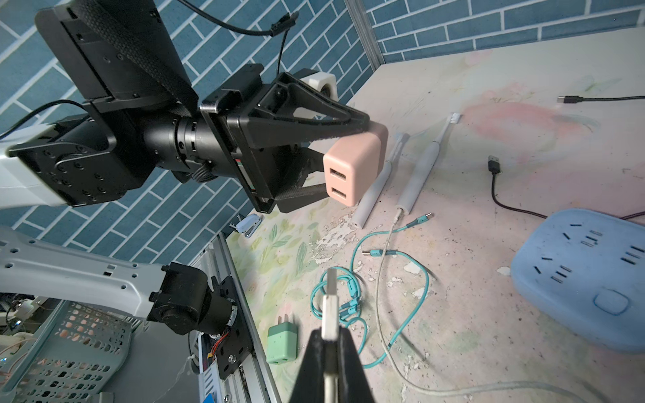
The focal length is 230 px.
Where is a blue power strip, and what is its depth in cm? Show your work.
Location: (578, 263)
Edges: (577, 209), (577, 333)
Span in pixels = 333 - 209 = 124 px
Actual span ≈ 10.9 cm
Depth = focal length · actual span / span in pixels = 230 · 10.9 / 124 = 20.2 cm
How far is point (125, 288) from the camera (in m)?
0.340
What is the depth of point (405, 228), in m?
0.353
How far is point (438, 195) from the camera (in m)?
0.353
